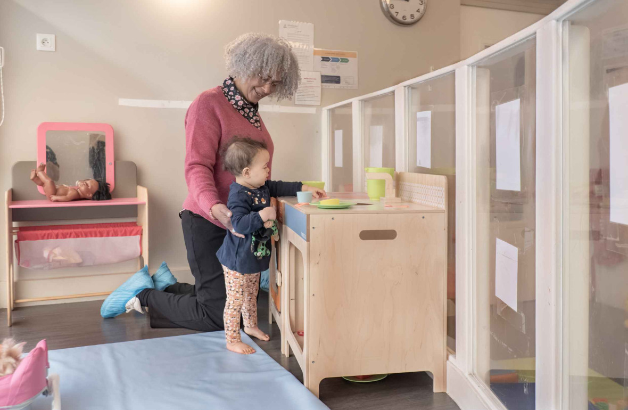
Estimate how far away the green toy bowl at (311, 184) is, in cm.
208.2
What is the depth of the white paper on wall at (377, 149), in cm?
237.7
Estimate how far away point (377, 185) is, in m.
1.873
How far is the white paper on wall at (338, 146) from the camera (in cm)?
292.6
